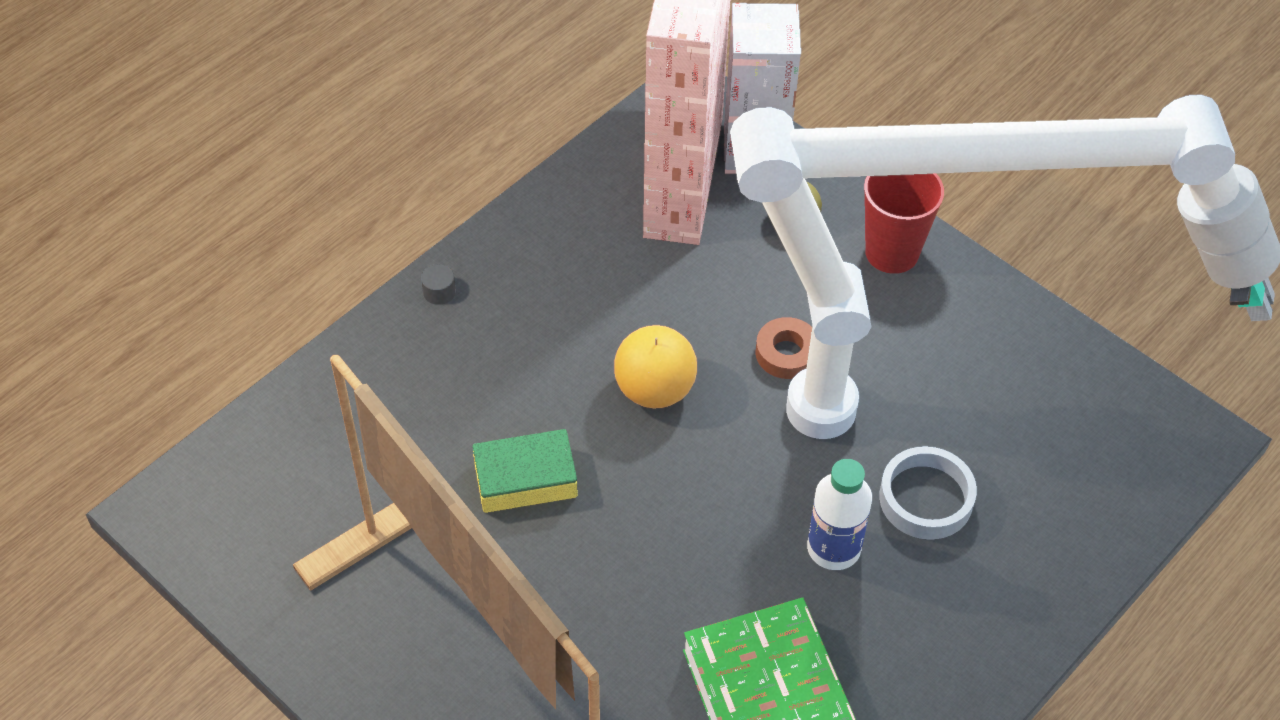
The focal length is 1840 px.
| point-to-point distance the box at (682, 114)–the bottle at (840, 516) (feet) | 1.4 |
| distance from camera to the bottle at (840, 516) (feet) | 5.5 |
| the box at (682, 114) observed depth (feet) | 6.0 |
| Euclidean distance the cup at (898, 234) to the surface at (684, 381) (feet) | 0.9 |
